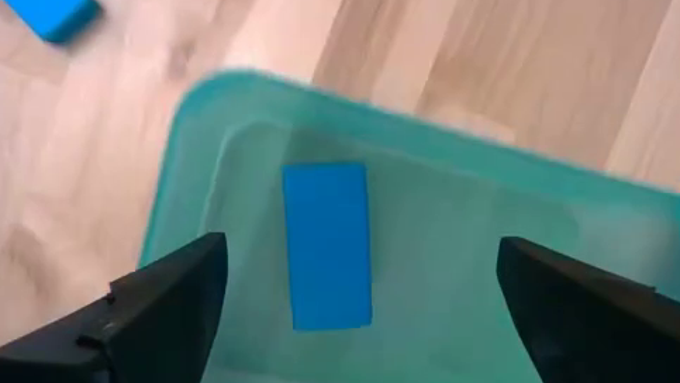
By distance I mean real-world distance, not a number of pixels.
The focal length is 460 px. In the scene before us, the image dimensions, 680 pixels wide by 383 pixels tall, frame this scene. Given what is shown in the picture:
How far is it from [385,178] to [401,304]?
5.8 cm

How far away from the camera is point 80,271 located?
0.188 meters

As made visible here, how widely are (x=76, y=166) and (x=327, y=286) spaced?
0.377 feet

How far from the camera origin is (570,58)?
0.684 ft

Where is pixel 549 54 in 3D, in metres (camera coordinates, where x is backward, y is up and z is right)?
(-0.207, 0.062, 0.094)

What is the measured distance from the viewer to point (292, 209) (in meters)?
0.166

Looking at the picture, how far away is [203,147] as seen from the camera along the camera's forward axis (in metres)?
0.190

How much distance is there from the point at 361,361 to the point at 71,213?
5.58 inches

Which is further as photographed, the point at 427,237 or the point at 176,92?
the point at 427,237

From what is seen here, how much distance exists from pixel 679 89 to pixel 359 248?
0.569 ft

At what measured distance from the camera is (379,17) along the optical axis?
0.194m

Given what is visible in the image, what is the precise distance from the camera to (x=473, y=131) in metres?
0.206

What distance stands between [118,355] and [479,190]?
17.6cm

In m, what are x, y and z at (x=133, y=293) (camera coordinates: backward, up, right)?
(-0.074, -0.017, -0.034)

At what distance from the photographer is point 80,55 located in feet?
0.588

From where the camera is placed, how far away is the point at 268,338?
20.2cm

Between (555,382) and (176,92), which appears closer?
(555,382)

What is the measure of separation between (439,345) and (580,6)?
0.547ft

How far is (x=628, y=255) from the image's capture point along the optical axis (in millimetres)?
223

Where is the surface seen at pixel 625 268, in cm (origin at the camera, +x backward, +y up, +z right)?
(-22.3, -3.7, 13.6)

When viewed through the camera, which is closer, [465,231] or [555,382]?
[555,382]
